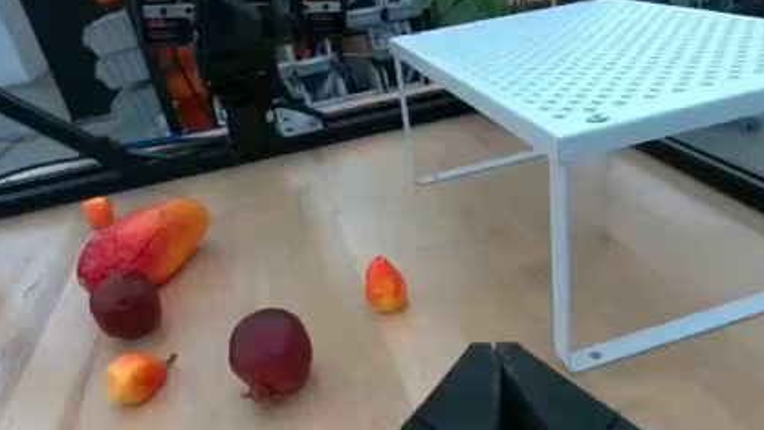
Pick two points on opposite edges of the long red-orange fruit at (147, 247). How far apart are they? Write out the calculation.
Actual size ~ 9.6 cm
Edge pixels: (78, 271), (205, 229)
Size in the image = sqrt((205 - 78)**2 + (271 - 229)**2) = 134 px
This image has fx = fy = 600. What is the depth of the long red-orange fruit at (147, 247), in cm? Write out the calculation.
Depth = focal length * actual size / size in the image = 600 * 9.6 / 134 = 43.0 cm
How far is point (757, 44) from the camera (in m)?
0.34
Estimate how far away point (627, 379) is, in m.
0.30
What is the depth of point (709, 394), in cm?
28.9
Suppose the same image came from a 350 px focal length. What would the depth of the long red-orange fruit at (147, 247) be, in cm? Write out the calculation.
Depth = focal length * actual size / size in the image = 350 * 9.6 / 134 = 25.1 cm
